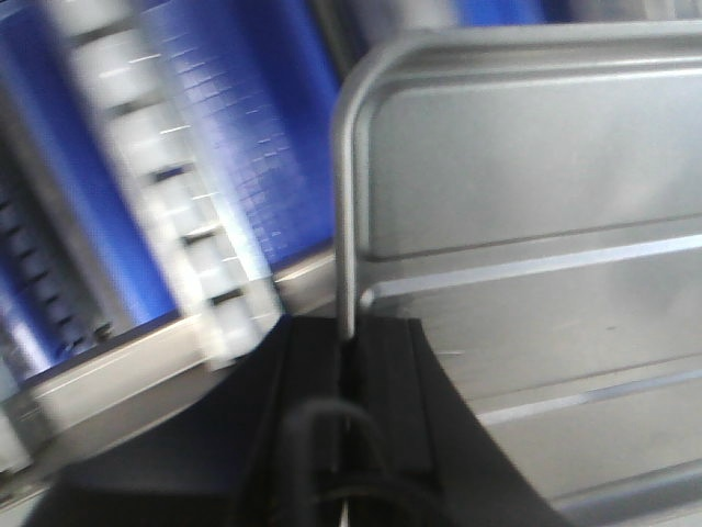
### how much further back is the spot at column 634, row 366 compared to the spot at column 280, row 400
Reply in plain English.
The additional distance from the camera to the spot at column 634, row 366, beyond the spot at column 280, row 400, is 2.5 in.

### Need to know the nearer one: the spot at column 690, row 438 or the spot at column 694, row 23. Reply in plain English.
Measured from the camera, the closer of the spot at column 690, row 438 and the spot at column 694, row 23 is the spot at column 694, row 23.

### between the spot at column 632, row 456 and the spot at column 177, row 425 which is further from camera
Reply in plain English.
Out of the spot at column 632, row 456 and the spot at column 177, row 425, the one further from the camera is the spot at column 632, row 456.

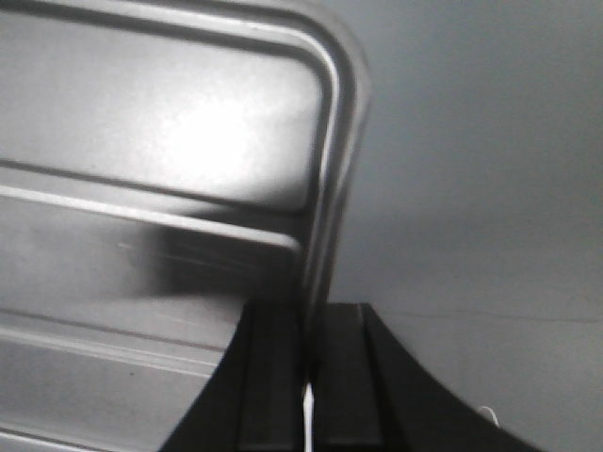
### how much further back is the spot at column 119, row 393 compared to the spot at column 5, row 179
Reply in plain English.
The additional distance from the camera to the spot at column 119, row 393, beyond the spot at column 5, row 179, is 1.0 in.

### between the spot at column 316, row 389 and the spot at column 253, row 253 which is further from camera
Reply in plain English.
Out of the spot at column 316, row 389 and the spot at column 253, row 253, the one further from the camera is the spot at column 253, row 253.

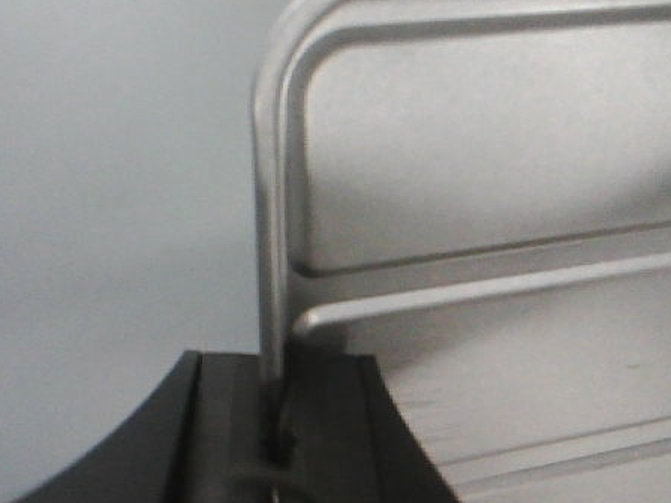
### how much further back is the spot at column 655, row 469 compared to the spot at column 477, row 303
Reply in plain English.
The additional distance from the camera to the spot at column 655, row 469, beyond the spot at column 477, row 303, is 1.3 in.

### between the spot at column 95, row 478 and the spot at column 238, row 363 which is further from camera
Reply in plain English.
Out of the spot at column 95, row 478 and the spot at column 238, row 363, the one further from the camera is the spot at column 238, row 363.

